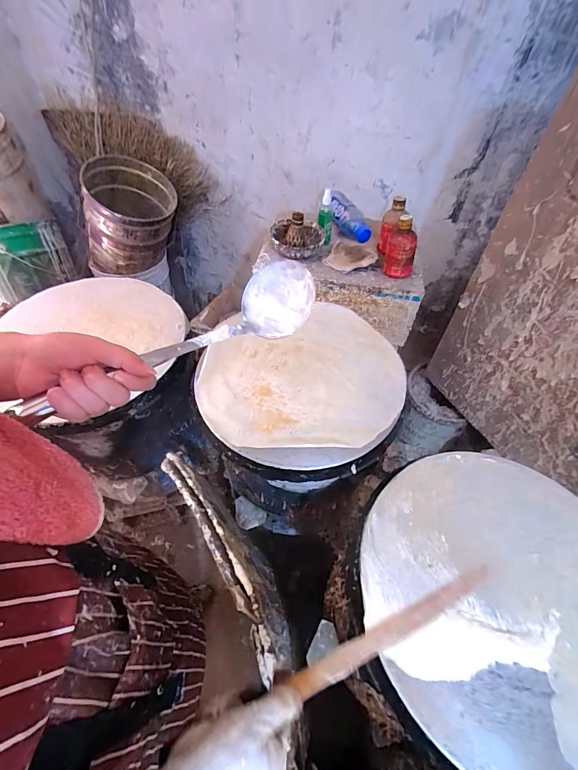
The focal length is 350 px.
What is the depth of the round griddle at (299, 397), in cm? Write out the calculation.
Opposite edges: (193, 386), (406, 386)
Physical span ≈ 39.4 cm
Span in the image = 406 - 193 = 213 px
Distance from the camera = focal length · physical span / span in the image = 350 · 39.4 / 213 = 64.7 cm
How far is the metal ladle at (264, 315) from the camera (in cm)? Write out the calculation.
Opposite edges: (35, 423), (309, 272)
Physical span ≈ 32.6 cm
Span in the image = √((309 - 35)² + (423 - 272)²) = 313 px
Distance from the camera = focal length · physical span / span in the image = 350 · 32.6 / 313 = 36.5 cm
